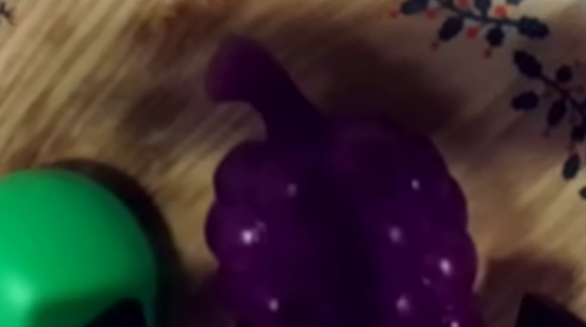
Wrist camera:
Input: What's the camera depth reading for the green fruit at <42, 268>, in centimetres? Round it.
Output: About 13 cm.
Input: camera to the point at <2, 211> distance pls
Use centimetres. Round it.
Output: About 14 cm.
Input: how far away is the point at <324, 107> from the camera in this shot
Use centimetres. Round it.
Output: About 16 cm.
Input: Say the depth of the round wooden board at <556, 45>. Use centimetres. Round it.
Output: About 14 cm.
